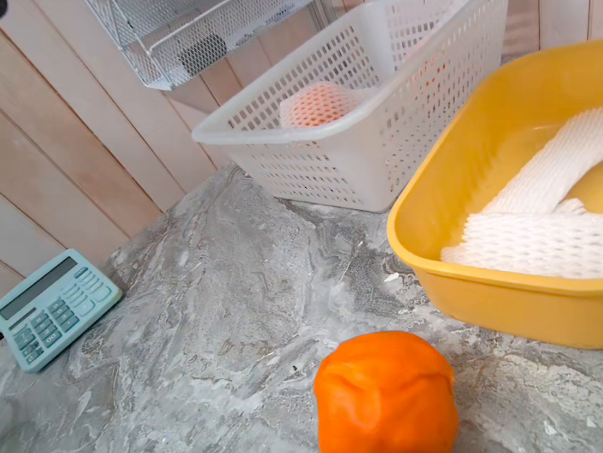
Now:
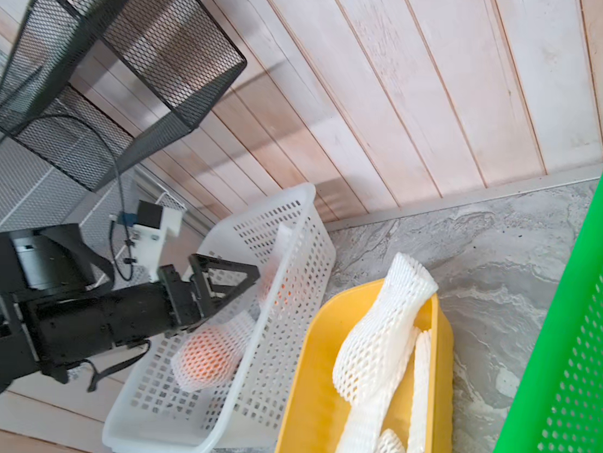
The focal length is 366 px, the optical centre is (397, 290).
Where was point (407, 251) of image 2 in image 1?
out of view
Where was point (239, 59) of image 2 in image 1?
out of view
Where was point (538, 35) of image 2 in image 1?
out of view
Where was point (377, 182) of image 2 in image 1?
[580, 2]
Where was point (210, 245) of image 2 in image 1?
[351, 21]
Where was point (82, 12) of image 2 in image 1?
out of view
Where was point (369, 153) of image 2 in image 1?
out of view
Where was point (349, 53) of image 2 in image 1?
out of view
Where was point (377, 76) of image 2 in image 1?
out of view
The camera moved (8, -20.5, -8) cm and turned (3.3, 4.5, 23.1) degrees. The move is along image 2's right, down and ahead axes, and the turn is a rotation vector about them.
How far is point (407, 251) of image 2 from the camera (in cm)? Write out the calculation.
In image 1: out of view, so can't triangulate
Depth by eye ≈ 49.2 cm
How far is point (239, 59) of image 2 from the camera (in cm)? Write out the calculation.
In image 1: out of view, so can't triangulate
Depth by eye ≈ 39.3 cm
